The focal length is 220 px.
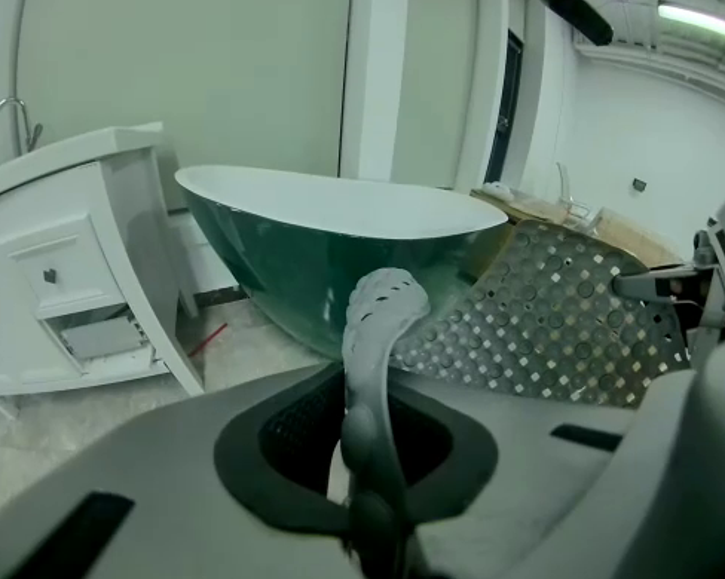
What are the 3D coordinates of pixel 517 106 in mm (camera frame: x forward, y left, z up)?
(1573, -1628, 1782)

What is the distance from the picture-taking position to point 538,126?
1.584 metres

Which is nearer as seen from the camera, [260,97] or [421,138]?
[260,97]

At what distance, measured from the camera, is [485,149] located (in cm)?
135.6

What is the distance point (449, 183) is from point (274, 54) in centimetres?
150.4

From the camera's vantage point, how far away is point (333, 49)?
27.73 inches

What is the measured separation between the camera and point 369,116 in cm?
86.8

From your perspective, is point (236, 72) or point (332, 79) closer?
point (236, 72)

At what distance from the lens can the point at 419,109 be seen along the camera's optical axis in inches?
43.39

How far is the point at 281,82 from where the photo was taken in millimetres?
705

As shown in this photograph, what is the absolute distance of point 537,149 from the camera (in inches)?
69.33

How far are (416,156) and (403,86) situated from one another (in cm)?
45.5

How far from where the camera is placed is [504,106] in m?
1.548

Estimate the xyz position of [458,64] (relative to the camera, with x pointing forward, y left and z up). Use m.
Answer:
(1.019, -0.695, 1.500)

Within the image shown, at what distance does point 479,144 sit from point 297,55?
1.373m

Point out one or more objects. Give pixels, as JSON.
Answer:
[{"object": "freestanding bathtub", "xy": [321, 245]}, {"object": "white vanity cabinet", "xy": [37, 278]}]

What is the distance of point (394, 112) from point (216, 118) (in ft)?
2.774

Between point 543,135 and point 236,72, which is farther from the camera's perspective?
point 543,135
